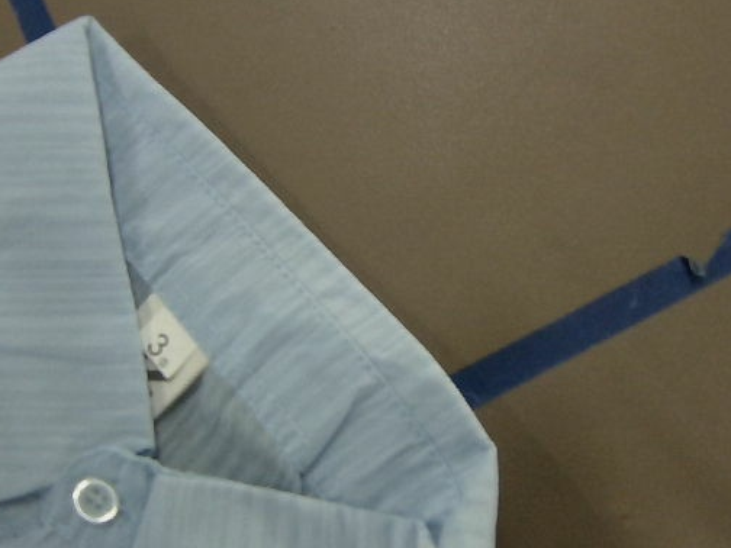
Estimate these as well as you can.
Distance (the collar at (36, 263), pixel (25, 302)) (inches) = 0.4
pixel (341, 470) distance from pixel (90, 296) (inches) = 3.1
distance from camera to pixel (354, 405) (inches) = 6.3
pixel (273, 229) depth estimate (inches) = 6.8
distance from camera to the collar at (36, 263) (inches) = 7.0
